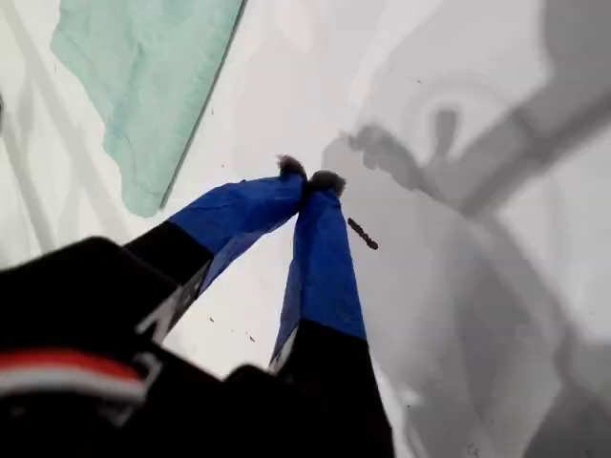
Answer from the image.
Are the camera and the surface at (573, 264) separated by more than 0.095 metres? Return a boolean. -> True
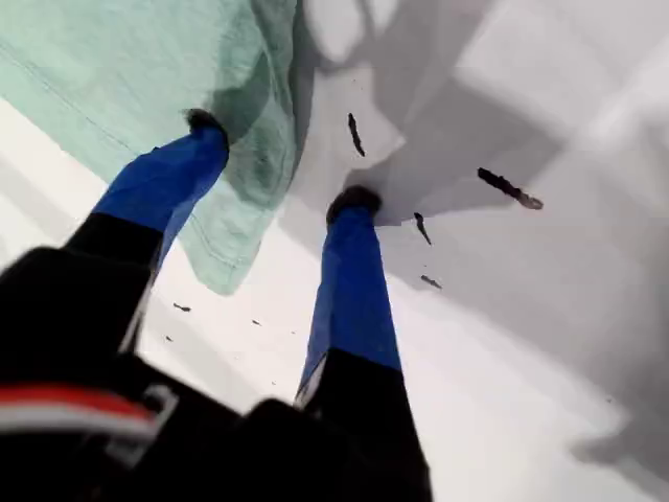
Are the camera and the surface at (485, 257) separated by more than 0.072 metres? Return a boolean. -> True
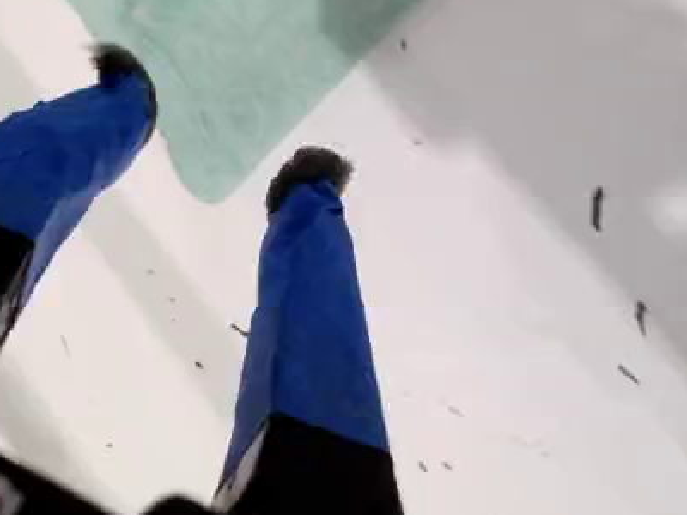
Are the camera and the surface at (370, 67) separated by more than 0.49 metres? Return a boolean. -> False
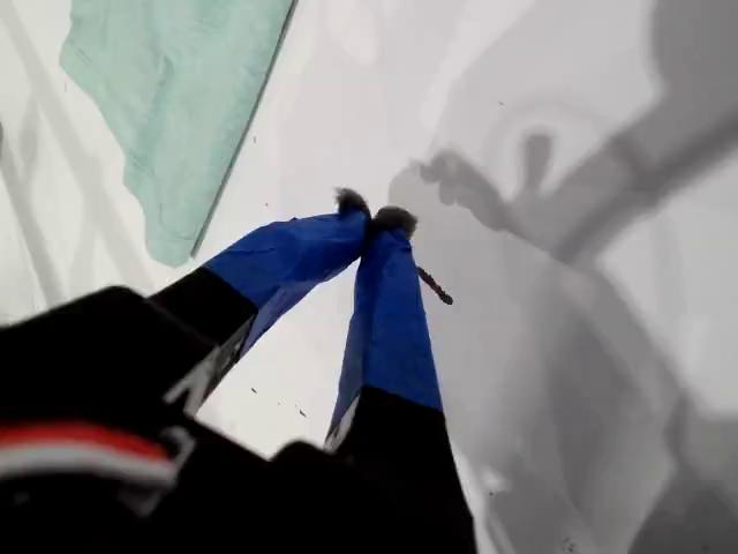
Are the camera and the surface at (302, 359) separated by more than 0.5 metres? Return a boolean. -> False
